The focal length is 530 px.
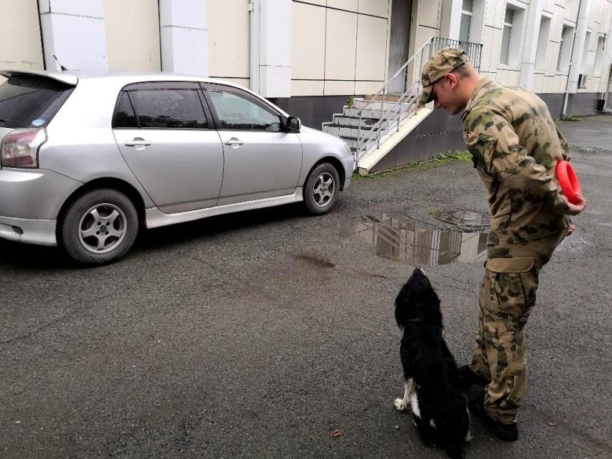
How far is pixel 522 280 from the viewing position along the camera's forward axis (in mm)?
2656

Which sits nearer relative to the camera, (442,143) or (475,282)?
(475,282)

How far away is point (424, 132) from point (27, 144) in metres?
8.96

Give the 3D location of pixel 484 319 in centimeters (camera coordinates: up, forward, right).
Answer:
(-49, 286, 97)

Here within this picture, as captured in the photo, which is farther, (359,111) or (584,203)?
(359,111)

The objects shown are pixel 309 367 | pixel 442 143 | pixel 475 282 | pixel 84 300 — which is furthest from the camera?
pixel 442 143

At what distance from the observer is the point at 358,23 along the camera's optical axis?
11.9m

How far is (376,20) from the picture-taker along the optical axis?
12.4 m

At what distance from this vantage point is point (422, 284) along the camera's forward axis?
281 centimetres

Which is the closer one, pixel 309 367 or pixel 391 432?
pixel 391 432

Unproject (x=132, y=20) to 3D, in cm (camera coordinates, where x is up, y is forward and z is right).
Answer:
(326, 821, -269)

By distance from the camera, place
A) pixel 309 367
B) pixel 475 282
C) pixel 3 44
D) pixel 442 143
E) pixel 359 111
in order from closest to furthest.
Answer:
pixel 309 367 < pixel 475 282 < pixel 3 44 < pixel 359 111 < pixel 442 143

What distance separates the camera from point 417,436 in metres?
2.80

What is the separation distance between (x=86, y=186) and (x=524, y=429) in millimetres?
4029

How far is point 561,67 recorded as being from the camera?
2411cm

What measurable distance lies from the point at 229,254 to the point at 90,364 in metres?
2.29

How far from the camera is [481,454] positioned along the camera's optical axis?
8.79ft

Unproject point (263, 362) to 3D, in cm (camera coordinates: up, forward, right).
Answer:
(-87, 347, -28)

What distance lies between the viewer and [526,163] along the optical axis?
2.33 metres

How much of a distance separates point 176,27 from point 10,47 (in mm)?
2436

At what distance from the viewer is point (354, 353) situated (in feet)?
11.8

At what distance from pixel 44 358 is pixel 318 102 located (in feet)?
29.2

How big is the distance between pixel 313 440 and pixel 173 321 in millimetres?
1680
